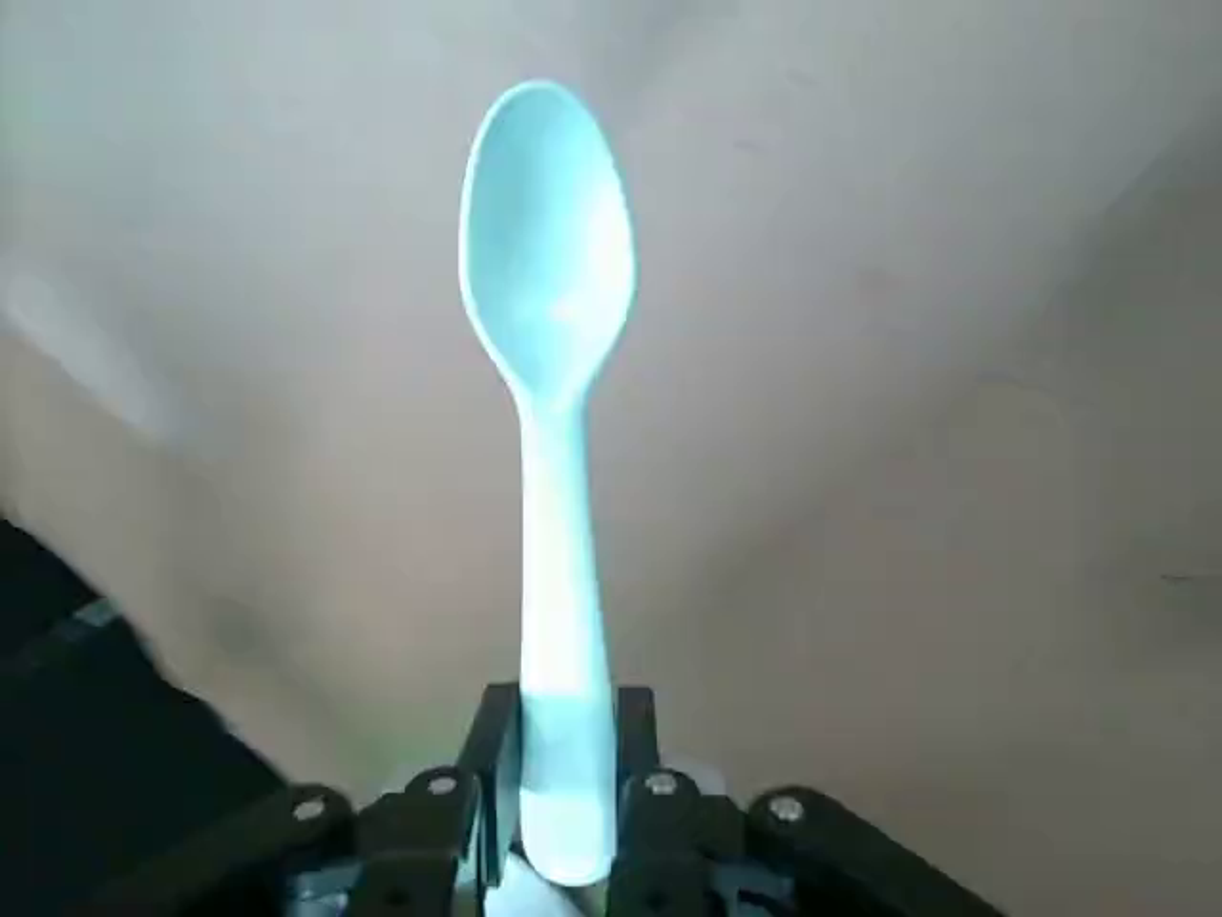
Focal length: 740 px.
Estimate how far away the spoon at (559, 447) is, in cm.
13.7
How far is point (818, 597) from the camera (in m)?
0.339
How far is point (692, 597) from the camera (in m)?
0.374
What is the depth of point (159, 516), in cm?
59.1
